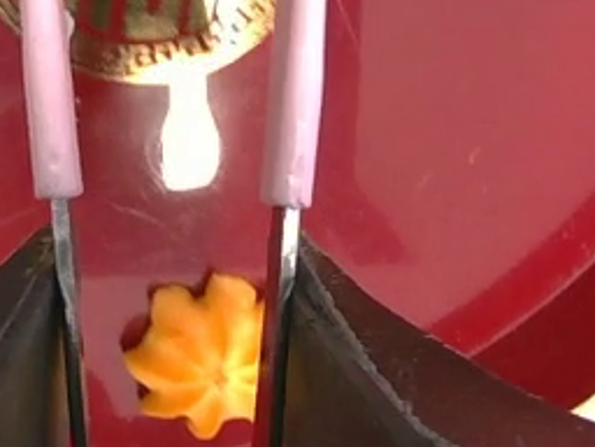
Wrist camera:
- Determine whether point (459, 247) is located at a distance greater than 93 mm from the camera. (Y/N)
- Y.
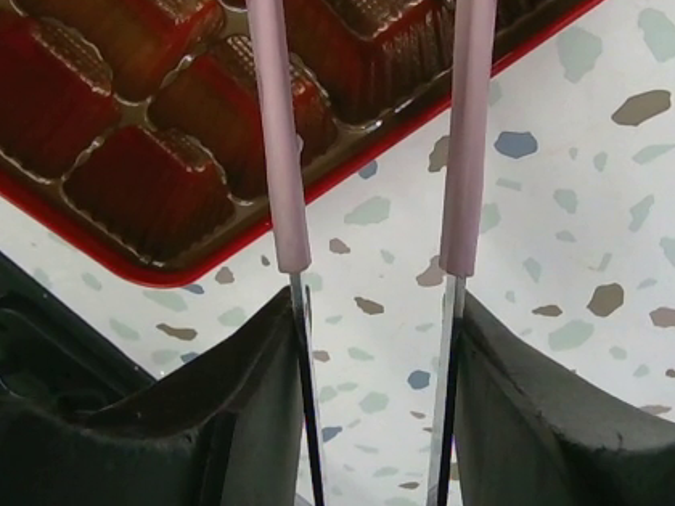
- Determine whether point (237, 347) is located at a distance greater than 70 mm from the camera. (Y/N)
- Y.
